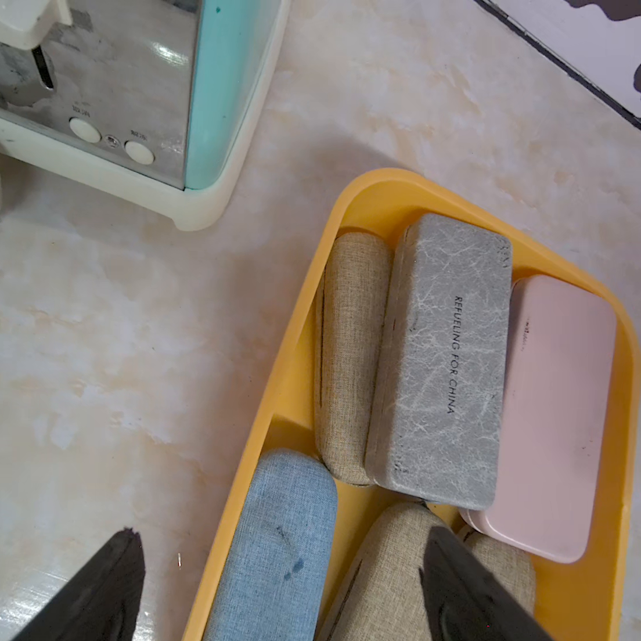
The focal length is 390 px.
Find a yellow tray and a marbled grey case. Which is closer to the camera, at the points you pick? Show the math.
Yellow tray: at (382, 201), depth ~ 25.1 cm
Marbled grey case: at (444, 342), depth ~ 22.6 cm
Comparison: 22.6 < 25.1
Closer to the camera: marbled grey case
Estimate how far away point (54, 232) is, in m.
0.243
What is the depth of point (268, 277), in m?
0.277
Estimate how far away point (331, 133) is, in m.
0.311
